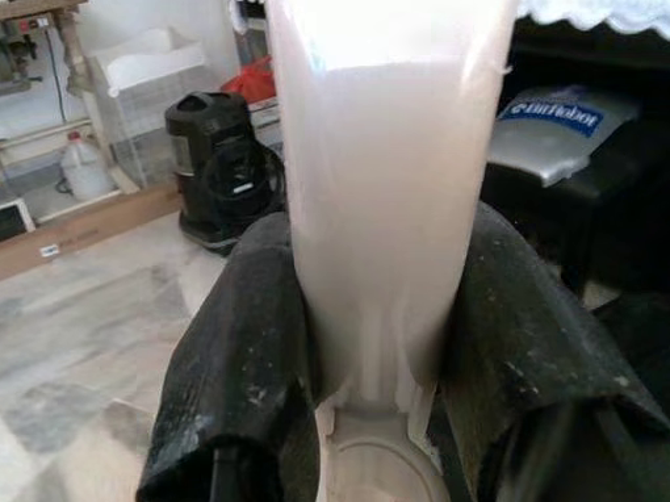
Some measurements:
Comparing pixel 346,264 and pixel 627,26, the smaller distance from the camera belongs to pixel 346,264.
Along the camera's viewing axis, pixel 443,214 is 5.9 centimetres out.
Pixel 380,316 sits 6.7 centimetres from the camera.
